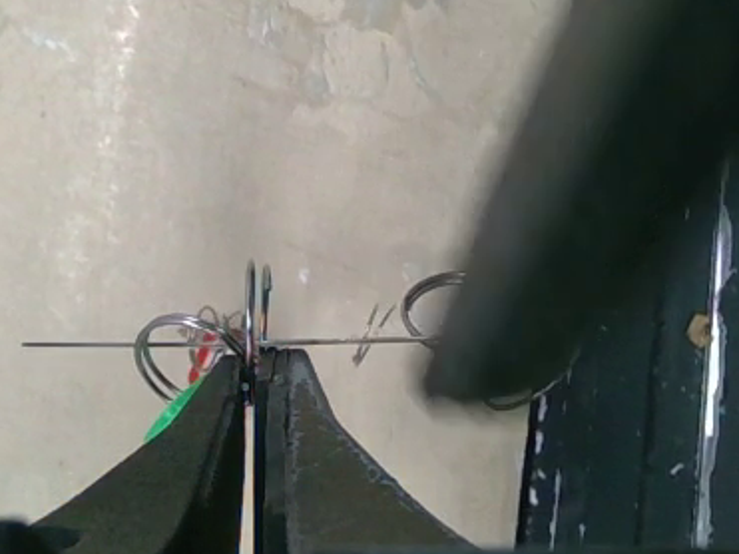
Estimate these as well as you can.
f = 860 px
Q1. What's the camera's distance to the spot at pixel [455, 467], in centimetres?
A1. 34.3

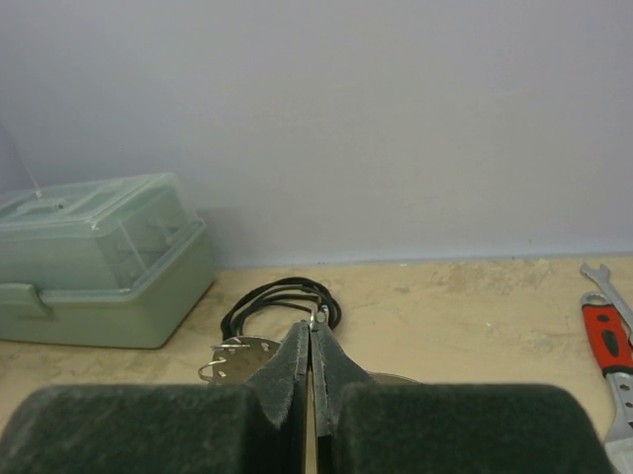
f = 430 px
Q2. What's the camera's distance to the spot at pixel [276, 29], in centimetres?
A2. 60.4

